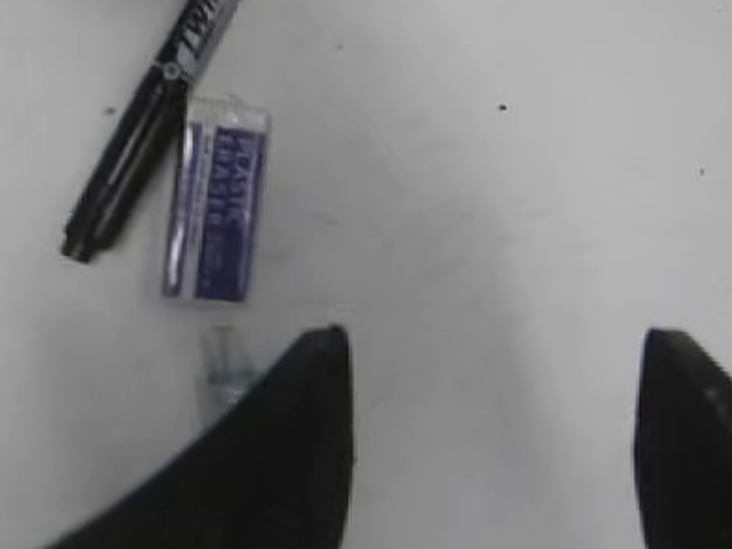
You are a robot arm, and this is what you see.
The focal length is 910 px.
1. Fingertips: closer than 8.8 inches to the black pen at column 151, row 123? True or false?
true
